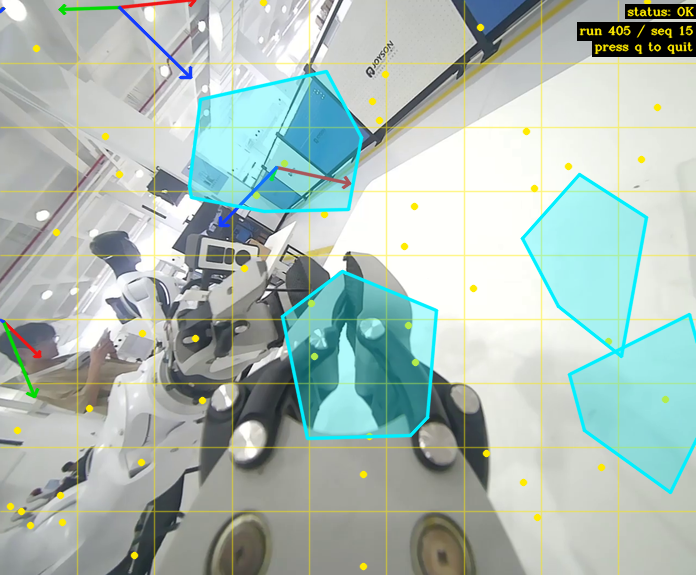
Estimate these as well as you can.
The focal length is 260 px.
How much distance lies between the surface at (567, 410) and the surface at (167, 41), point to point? 22.5 ft.
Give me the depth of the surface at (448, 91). 6.8 ft.
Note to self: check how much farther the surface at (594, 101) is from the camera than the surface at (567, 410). 0.3 ft.
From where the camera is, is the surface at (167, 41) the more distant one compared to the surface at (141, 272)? Yep.
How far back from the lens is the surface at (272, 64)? 15.0 ft.
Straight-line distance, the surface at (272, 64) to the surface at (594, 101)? 19.7 ft.
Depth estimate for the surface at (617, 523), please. 0.4 ft.
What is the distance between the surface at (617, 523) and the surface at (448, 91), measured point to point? 8.7 ft.
